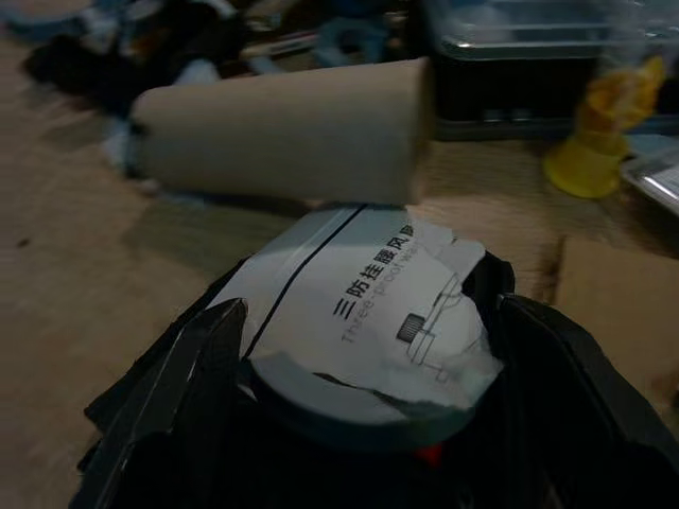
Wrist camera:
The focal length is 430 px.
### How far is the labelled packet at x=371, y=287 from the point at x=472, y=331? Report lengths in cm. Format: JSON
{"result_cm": 2.7}

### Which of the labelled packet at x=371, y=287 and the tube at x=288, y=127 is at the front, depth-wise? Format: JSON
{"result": "labelled packet"}

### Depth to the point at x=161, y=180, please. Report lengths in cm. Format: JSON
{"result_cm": 19.1}

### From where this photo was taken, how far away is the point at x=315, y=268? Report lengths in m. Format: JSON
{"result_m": 0.121}

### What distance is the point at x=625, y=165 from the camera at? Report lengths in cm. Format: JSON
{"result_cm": 18.0}

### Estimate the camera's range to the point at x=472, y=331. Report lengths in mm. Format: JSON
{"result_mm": 102}

